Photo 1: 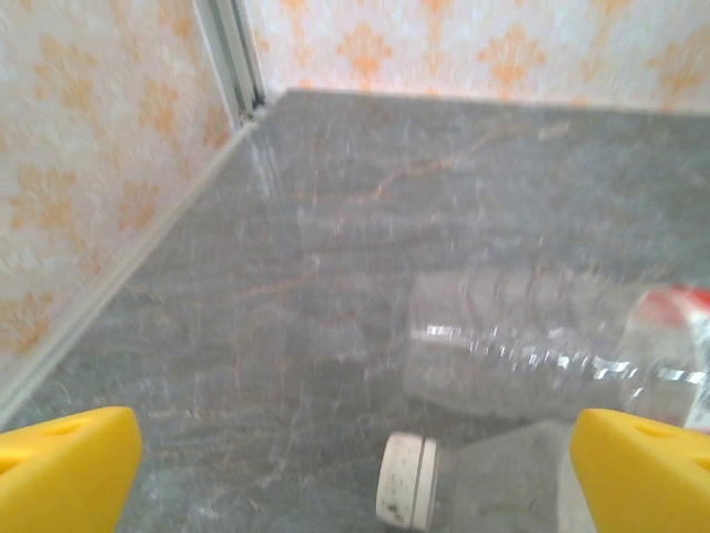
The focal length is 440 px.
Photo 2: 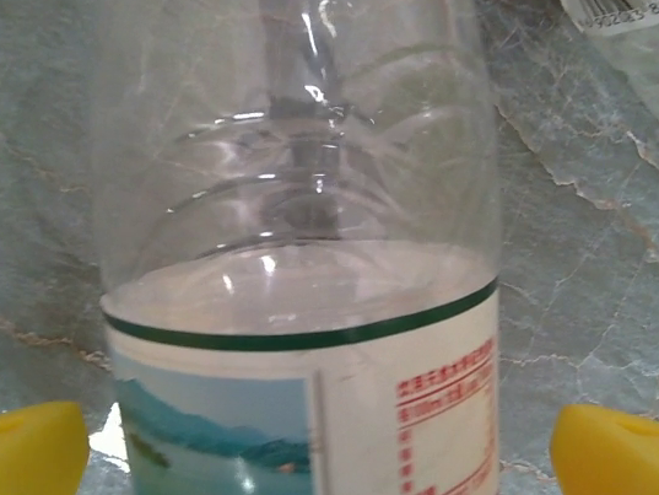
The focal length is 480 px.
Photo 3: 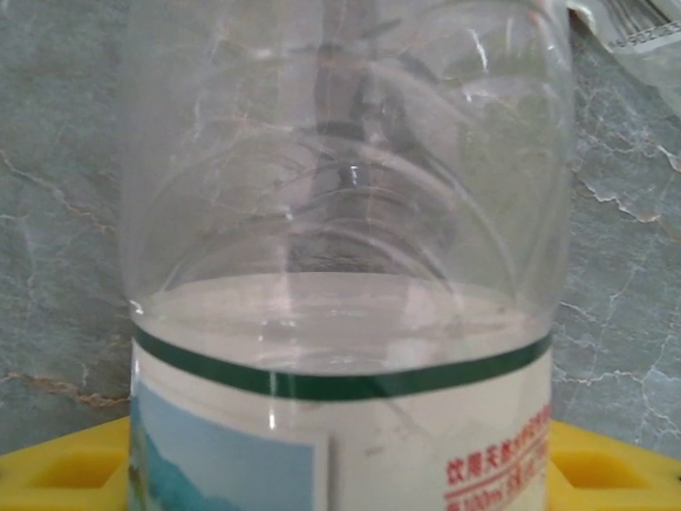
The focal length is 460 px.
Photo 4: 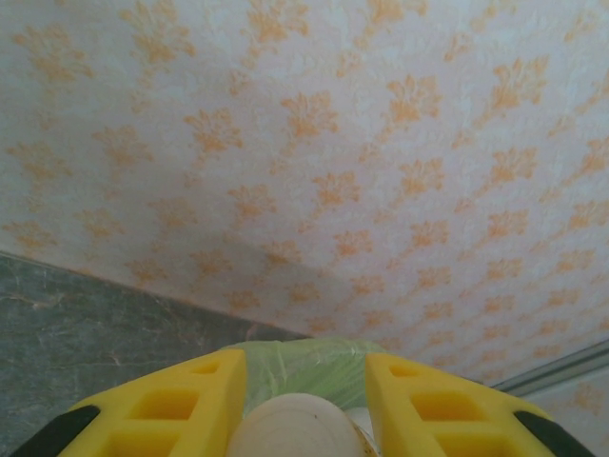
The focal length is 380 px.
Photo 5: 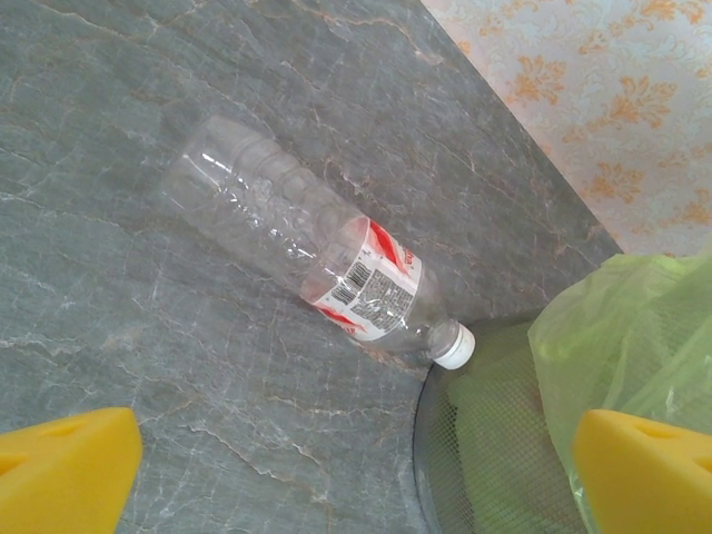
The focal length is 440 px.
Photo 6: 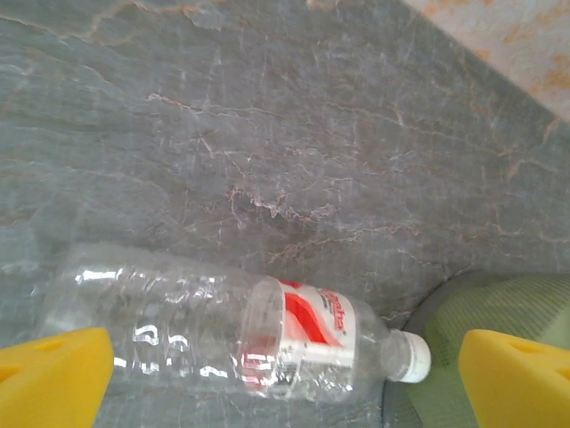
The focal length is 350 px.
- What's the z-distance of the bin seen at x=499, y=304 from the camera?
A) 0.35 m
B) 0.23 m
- B
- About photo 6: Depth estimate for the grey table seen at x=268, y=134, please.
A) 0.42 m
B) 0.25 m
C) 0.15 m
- B
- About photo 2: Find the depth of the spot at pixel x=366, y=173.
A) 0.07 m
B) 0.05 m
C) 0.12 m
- C
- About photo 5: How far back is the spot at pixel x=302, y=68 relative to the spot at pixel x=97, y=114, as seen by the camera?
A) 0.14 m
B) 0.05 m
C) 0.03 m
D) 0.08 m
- D
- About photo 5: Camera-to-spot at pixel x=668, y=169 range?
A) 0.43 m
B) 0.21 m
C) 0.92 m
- A
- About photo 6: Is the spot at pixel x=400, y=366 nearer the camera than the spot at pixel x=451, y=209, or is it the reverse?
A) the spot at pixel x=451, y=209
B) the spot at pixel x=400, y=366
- B
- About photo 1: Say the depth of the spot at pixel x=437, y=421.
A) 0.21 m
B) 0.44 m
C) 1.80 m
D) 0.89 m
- A
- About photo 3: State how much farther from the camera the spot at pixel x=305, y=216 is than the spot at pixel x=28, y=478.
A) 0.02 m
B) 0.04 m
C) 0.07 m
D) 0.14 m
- B
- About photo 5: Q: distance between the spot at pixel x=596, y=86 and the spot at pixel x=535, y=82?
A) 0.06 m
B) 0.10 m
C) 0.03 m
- A
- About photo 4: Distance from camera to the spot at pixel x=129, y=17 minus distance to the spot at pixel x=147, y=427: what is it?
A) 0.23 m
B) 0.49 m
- A
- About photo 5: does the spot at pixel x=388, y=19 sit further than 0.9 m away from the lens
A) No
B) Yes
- A
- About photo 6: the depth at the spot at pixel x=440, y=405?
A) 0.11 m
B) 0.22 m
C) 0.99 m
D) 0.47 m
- B
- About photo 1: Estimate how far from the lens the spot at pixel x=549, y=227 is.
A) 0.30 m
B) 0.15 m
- A
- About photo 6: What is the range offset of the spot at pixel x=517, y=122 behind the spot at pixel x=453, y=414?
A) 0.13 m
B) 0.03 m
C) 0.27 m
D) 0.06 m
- A
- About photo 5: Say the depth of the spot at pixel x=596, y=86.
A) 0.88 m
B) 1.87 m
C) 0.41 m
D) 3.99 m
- C
